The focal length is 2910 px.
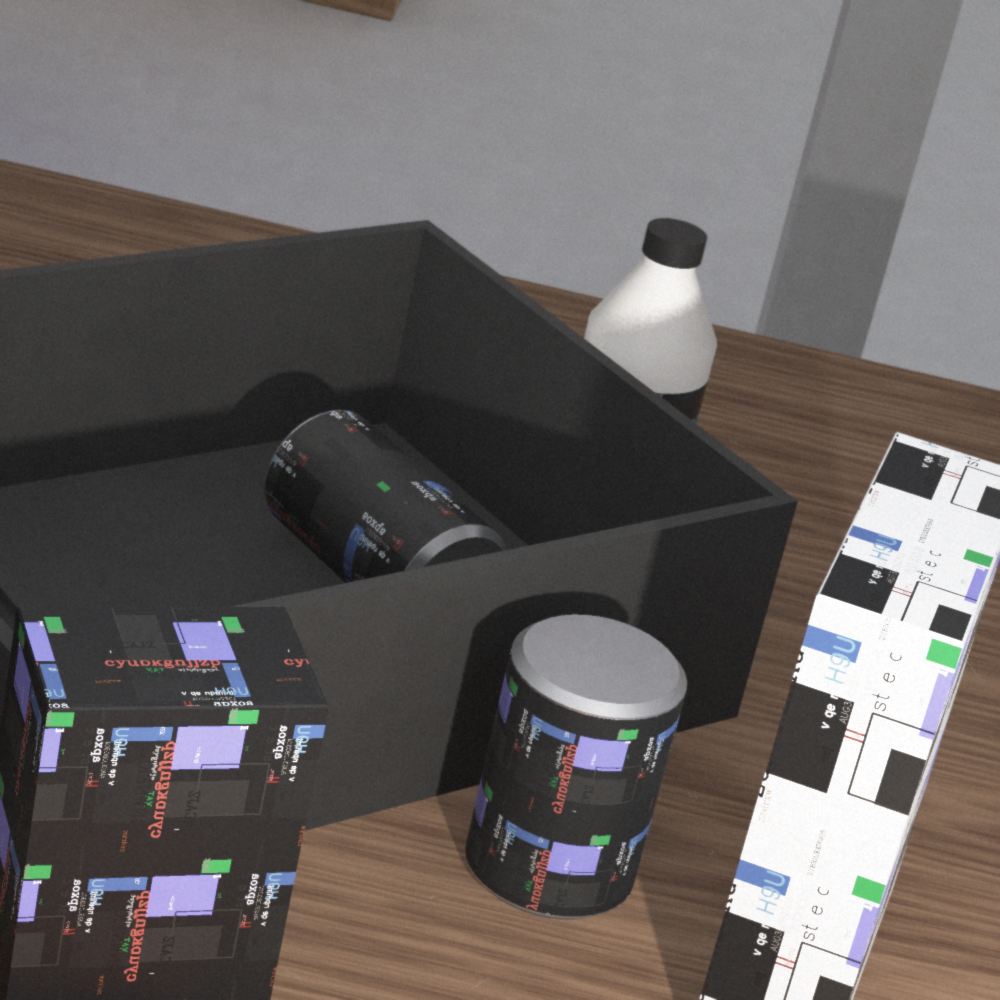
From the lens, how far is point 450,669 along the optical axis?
124.3cm

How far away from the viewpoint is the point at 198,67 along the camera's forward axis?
13.691 feet

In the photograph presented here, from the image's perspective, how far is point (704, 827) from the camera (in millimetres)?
1300

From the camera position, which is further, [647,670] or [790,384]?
[790,384]

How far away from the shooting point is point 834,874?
111.0cm

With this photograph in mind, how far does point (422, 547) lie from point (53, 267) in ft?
0.74

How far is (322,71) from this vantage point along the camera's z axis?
425.4 cm

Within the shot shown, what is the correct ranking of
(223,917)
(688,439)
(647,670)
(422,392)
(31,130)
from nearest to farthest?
1. (223,917)
2. (647,670)
3. (688,439)
4. (422,392)
5. (31,130)

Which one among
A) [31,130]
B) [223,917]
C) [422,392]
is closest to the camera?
[223,917]

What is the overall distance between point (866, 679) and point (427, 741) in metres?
0.25

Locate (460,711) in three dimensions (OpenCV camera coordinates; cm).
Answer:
(-1.7, 9.2, 126.1)

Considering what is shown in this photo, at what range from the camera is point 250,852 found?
105.4 cm

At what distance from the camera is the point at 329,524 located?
4.543ft

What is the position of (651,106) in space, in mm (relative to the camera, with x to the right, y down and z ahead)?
(229, -595, 4393)

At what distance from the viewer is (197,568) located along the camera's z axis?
1.40 m

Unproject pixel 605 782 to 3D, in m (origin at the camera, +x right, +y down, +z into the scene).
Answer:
(0.043, 0.115, 1.182)

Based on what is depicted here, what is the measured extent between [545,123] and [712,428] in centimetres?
264.9

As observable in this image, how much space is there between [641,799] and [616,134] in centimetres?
313.8

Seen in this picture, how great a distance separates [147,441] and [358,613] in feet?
1.04

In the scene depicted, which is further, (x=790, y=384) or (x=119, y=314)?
(x=790, y=384)

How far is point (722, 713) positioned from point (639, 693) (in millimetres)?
207

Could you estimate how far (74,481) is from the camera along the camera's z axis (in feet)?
4.76
